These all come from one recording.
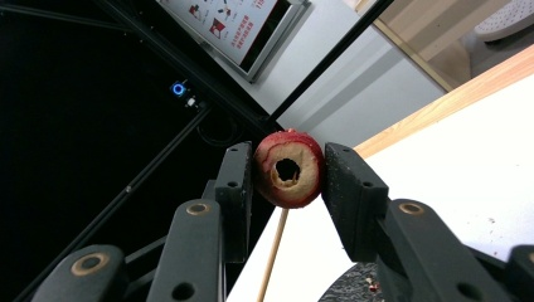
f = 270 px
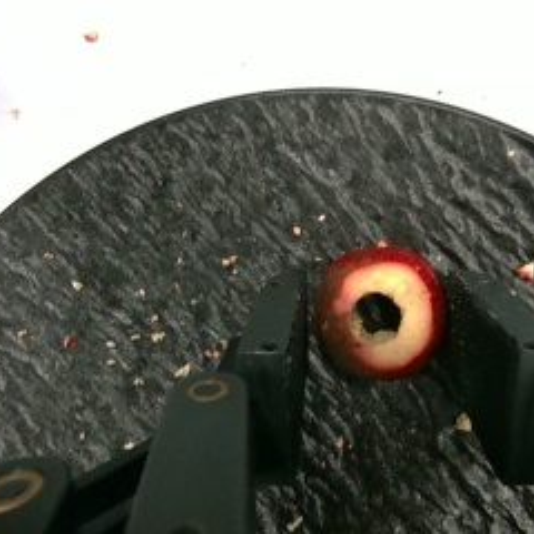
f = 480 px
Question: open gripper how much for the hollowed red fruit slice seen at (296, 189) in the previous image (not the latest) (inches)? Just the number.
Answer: 1.0

